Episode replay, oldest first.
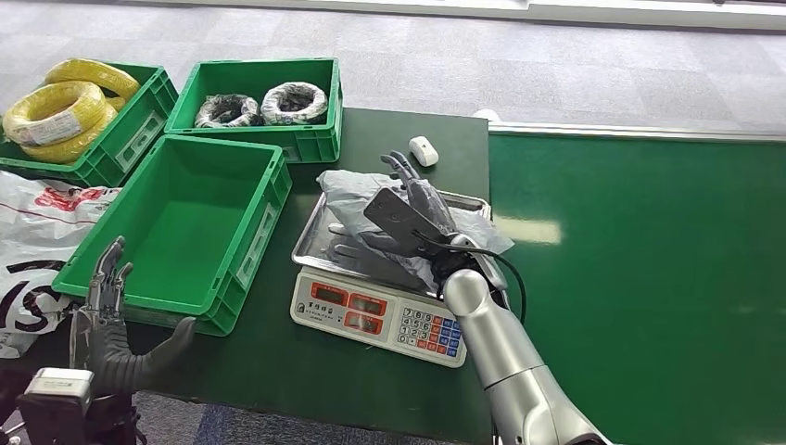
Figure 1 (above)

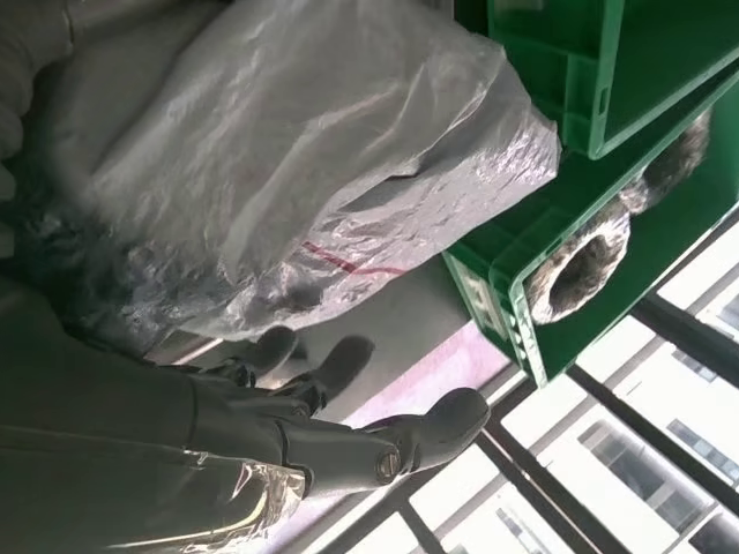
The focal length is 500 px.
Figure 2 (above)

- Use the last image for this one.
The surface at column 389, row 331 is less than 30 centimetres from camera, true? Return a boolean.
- False
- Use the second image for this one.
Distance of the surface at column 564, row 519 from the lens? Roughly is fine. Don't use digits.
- Two hundred twenty-six centimetres.
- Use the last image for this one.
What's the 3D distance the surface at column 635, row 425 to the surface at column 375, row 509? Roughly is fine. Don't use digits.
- One hundred thirty-three centimetres.
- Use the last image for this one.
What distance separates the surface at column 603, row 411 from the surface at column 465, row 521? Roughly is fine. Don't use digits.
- Eighty-eight centimetres.
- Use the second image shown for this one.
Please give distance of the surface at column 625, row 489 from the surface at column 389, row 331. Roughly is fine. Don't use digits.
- Two hundred twenty-four centimetres.
